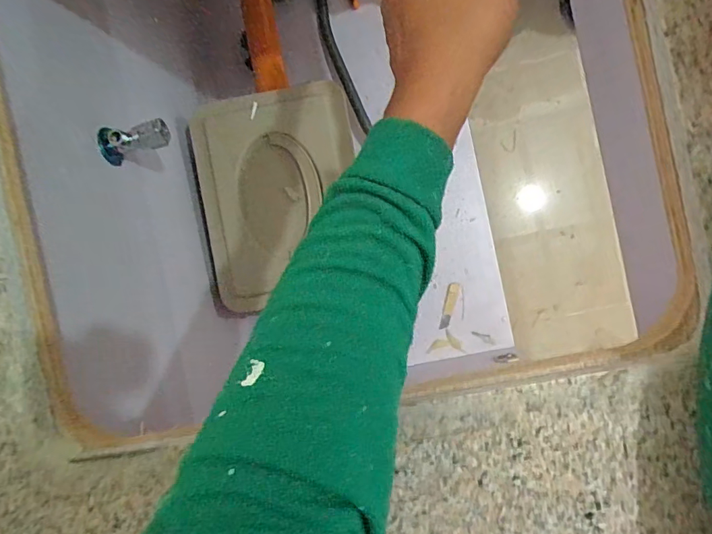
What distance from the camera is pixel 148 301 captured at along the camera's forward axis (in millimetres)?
592

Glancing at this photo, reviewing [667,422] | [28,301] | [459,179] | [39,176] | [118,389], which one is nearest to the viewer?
[667,422]

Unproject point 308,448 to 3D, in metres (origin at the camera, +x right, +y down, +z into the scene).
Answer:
(-0.021, 0.080, 0.204)

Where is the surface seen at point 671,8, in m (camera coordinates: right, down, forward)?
(0.180, -0.148, 0.264)

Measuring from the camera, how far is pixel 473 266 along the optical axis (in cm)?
99.2

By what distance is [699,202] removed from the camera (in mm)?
268

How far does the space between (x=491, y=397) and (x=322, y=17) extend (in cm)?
94.8

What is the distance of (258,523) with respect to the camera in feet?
0.621

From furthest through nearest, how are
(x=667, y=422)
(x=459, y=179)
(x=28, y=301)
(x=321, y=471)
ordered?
(x=459, y=179) > (x=28, y=301) > (x=667, y=422) > (x=321, y=471)

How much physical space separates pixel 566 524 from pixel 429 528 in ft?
0.270

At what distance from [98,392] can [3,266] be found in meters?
0.190

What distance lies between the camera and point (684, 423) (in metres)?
0.271

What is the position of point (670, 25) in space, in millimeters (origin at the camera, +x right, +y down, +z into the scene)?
(180, -138, 265)

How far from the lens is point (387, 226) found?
0.230m

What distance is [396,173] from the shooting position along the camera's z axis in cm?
23.5

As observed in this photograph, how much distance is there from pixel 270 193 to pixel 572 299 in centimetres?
73.6

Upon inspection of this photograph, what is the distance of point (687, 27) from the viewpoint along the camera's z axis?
0.866 feet

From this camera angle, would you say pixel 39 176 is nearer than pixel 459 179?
Yes

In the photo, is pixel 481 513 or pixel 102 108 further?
pixel 102 108

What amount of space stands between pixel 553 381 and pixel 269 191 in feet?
1.930

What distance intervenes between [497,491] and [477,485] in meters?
0.012

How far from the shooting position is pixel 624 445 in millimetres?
275

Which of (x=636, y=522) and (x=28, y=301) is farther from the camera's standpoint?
(x=28, y=301)
